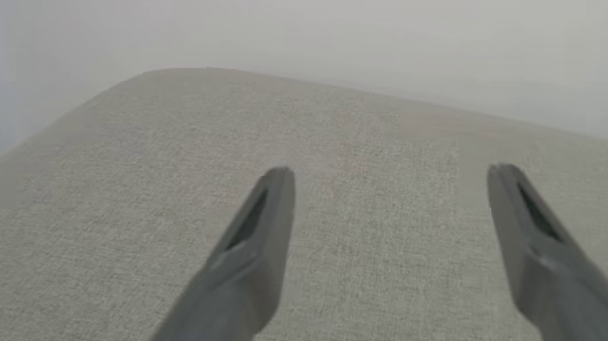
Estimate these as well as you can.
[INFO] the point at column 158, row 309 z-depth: 267 mm
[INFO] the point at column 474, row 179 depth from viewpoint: 339 mm
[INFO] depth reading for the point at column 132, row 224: 318 mm
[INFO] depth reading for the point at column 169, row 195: 337 mm
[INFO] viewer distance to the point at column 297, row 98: 447 mm
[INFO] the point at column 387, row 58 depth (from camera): 593 mm
